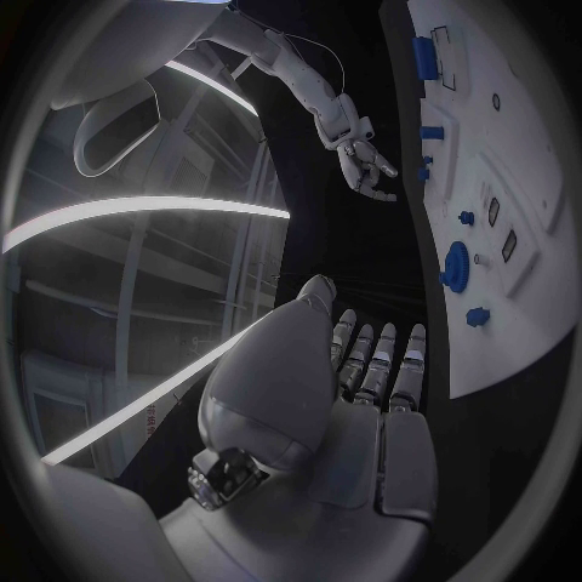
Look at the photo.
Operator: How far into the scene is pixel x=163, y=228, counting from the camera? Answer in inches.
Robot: 66.9 inches.
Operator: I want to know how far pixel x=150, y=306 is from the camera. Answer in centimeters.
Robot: 167.1 centimeters.
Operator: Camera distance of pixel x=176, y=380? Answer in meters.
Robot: 1.359 meters.
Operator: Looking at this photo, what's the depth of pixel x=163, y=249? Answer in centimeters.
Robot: 174.1 centimeters.
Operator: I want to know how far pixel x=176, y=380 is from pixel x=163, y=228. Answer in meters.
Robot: 1.498 meters.
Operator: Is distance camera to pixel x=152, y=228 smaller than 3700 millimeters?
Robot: Yes.
